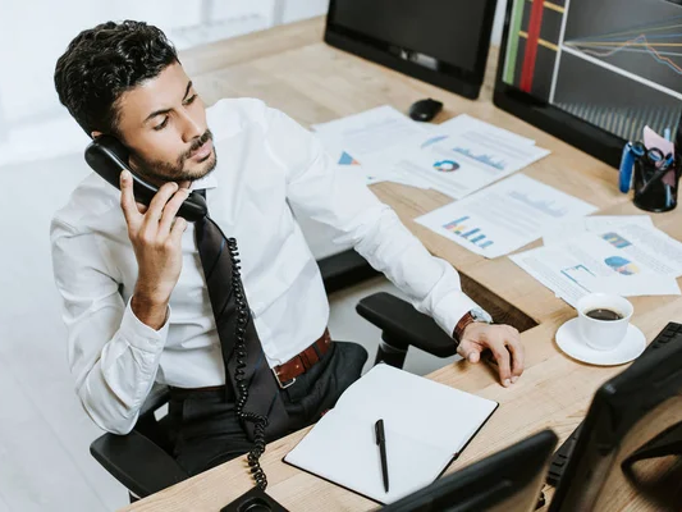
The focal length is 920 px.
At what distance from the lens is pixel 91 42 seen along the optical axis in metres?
1.54

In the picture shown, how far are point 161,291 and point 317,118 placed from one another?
1.12 m

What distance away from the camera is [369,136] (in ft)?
7.89

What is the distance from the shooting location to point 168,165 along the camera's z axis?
162 cm

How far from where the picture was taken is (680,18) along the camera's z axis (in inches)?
79.6

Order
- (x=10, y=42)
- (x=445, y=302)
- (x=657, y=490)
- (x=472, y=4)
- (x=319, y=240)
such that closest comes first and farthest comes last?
(x=657, y=490) → (x=445, y=302) → (x=472, y=4) → (x=319, y=240) → (x=10, y=42)

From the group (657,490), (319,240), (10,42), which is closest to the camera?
(657,490)

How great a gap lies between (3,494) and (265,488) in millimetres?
1386

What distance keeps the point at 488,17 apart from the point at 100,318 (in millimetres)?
1374

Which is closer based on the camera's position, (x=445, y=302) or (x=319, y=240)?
(x=445, y=302)

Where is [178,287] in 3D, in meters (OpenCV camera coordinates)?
(-0.30, 0.06, 1.69)

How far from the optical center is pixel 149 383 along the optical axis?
157 centimetres

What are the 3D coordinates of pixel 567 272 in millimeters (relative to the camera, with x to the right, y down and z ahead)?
(460, 32, 1870)

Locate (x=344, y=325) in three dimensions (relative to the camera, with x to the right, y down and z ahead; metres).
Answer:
(0.01, 0.23, 3.05)

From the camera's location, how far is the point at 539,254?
1926mm

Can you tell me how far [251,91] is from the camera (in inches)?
104

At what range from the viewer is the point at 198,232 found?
166 centimetres

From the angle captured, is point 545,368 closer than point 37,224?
Yes

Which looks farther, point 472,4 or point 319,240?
point 319,240

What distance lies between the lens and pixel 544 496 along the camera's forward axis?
4.38ft

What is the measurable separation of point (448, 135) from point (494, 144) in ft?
0.41

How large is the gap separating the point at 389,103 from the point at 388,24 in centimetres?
28

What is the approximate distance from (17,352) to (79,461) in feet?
1.85
